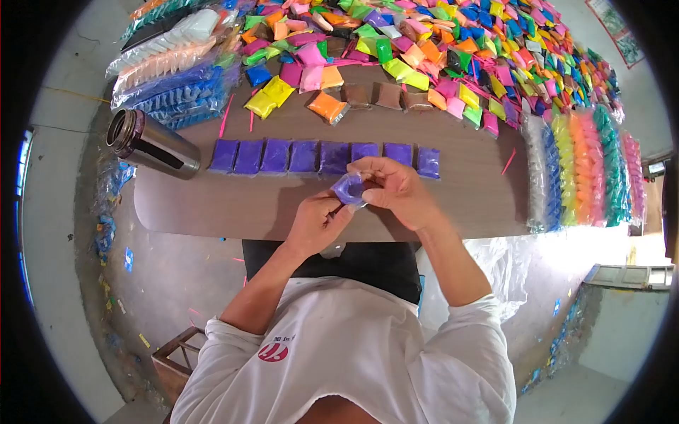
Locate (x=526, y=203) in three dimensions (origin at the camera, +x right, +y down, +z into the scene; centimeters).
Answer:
(46.2, -1.2, 43.1)

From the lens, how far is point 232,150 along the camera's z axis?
1.209 ft

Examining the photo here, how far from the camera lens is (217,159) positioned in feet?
1.197

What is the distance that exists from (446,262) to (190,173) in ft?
1.667

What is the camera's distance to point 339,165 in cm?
38.6

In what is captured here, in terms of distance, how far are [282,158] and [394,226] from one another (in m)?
0.240

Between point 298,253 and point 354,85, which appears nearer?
point 298,253

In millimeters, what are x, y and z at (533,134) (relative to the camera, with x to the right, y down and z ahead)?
(458, -185, 374)

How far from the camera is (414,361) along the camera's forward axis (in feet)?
0.702

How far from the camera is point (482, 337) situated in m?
0.225

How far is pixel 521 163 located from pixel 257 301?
69.3 centimetres

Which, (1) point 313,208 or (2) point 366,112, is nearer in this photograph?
(1) point 313,208

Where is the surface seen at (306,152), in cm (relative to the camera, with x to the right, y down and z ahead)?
(-7.8, -10.2, 38.0)

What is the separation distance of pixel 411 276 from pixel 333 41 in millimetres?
581

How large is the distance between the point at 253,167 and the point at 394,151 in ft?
0.872

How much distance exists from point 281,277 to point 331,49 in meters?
0.492

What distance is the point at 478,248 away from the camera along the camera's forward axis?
543 millimetres

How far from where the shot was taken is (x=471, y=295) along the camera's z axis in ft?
1.023

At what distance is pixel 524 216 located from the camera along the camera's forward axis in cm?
42.6

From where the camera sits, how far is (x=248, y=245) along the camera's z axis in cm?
47.7
